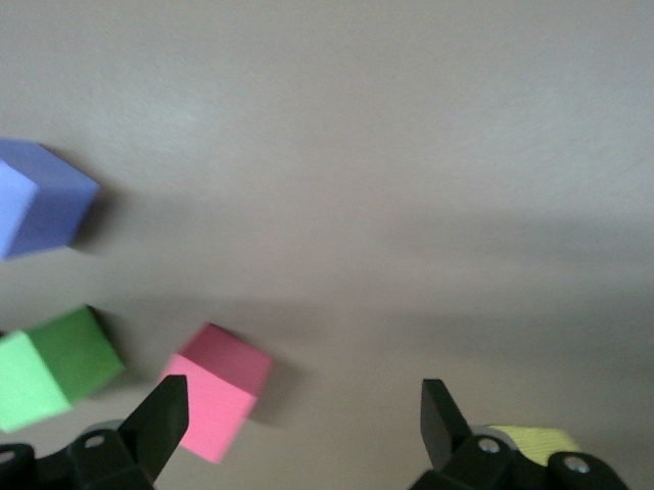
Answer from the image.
Operator check: the pinkish-red block left or right of TCP? -> Left for the pinkish-red block.
Operator check: the green cube left or right of TCP? -> Left for the green cube.
Depth reading at the green cube? -> 274 millimetres.
How far ahead of the fingertips, along the gripper's axis, is the pinkish-red block? -> About 100 millimetres.
